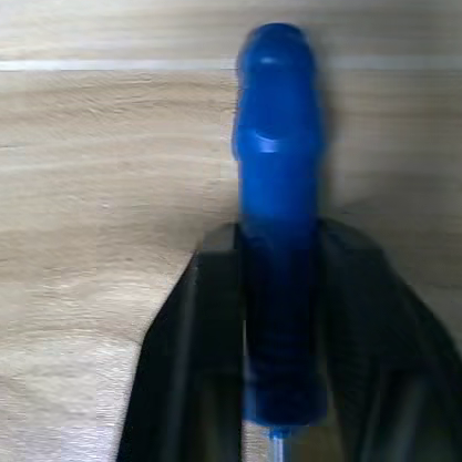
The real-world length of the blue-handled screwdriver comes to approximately 8.5 cm.
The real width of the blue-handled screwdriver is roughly 1.6 cm.
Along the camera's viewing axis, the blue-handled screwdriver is 8.9 cm out.
